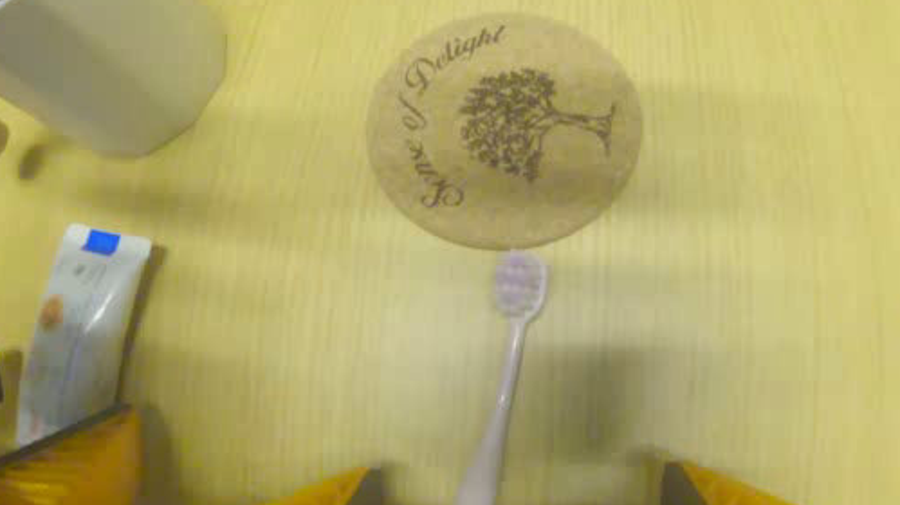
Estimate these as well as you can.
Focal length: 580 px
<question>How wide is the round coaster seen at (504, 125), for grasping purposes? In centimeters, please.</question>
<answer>9.7</answer>
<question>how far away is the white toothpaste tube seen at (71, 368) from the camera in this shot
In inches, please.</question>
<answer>6.2</answer>
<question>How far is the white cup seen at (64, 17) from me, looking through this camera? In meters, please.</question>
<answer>0.114</answer>
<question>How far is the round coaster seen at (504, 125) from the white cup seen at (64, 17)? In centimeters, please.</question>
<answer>15.2</answer>
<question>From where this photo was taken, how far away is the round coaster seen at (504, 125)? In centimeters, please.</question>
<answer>19.6</answer>
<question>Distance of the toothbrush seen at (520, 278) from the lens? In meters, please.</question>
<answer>0.185</answer>
